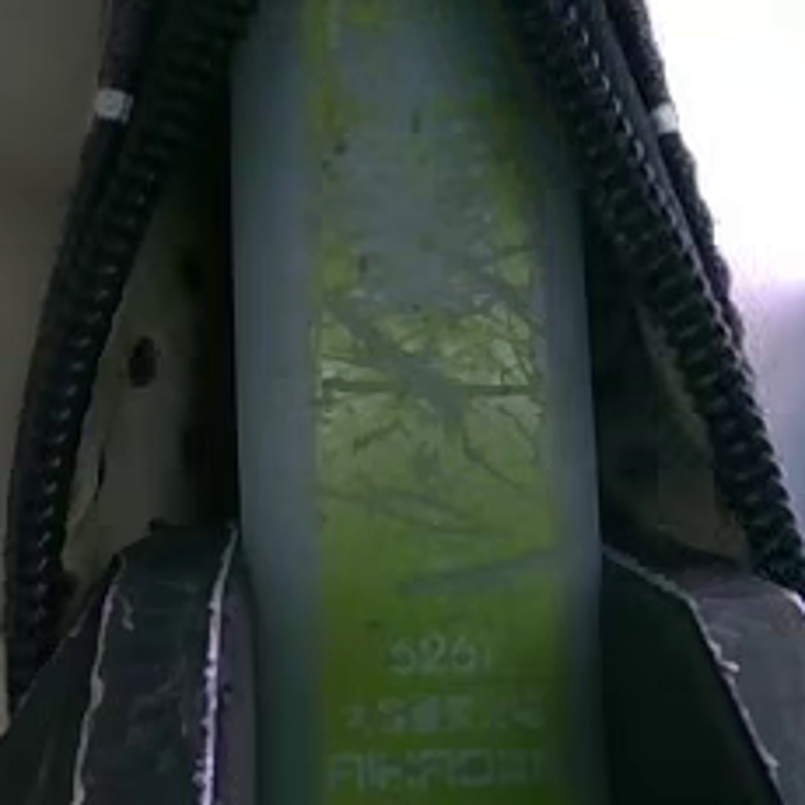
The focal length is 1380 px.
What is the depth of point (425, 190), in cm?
9.0
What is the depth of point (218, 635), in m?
0.078
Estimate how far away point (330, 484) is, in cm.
8.9
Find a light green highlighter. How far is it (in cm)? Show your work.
Position in the image: (407, 414)
Endpoints: (239, 412), (589, 393)
Size in pixels = √((589 - 239)² + (412 - 393)²) = 351 px
Physical size ≈ 2.3 cm
Distance from the camera = focal length × physical size / size in pixels = 1380 × 2.3 / 351 = 9.0 cm
